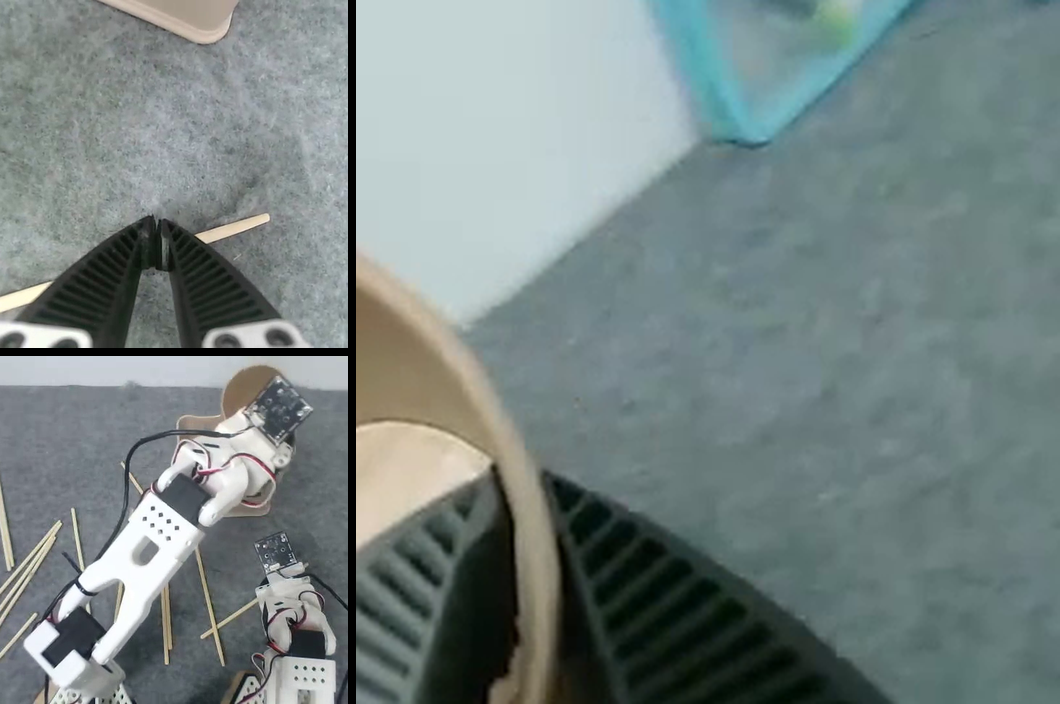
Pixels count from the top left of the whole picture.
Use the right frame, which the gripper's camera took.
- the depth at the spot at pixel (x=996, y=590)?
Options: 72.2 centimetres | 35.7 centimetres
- 35.7 centimetres
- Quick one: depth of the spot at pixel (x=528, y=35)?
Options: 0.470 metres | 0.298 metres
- 0.470 metres
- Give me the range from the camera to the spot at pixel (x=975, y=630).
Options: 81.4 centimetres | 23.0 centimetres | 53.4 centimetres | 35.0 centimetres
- 35.0 centimetres
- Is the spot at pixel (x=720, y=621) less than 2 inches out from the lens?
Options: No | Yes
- No
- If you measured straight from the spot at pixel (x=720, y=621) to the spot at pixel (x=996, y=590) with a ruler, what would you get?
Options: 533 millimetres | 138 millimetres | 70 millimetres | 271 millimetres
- 271 millimetres
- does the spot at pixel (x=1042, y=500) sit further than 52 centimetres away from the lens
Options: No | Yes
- No
